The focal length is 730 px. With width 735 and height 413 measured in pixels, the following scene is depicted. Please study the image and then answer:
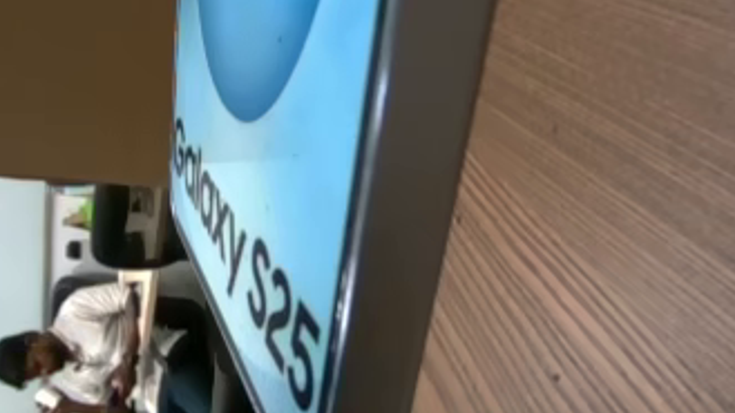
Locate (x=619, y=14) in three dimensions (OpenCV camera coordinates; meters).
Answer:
(0.094, -0.074, 0.300)

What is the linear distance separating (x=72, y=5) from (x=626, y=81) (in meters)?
0.577

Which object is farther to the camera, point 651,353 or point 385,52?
point 651,353

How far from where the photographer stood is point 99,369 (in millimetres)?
2380

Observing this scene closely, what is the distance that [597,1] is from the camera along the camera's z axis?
0.312 meters

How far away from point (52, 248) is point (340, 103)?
2.576 metres

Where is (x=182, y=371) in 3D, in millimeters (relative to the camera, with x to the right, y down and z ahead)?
(-590, 526, 2231)

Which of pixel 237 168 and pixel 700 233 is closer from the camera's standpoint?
pixel 237 168

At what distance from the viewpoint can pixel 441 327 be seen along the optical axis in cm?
41.0

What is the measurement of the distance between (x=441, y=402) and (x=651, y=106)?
198 millimetres

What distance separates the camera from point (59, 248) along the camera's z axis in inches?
92.64

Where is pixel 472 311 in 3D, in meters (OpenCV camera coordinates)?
(0.051, 0.053, 0.383)

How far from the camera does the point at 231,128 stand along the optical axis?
0.256 feet

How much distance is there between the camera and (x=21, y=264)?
7.893ft

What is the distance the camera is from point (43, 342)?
2.238 meters

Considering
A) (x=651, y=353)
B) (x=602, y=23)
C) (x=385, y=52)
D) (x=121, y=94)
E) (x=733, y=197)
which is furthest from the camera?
(x=121, y=94)

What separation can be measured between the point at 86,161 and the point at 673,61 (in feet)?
2.141

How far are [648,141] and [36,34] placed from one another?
2.011 feet

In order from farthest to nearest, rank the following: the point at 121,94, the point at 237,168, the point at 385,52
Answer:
the point at 121,94 > the point at 237,168 > the point at 385,52

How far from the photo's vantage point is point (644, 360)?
28.1cm

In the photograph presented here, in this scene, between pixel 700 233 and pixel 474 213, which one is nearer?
pixel 700 233

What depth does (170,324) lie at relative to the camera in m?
2.377

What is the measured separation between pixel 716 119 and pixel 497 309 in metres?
0.139
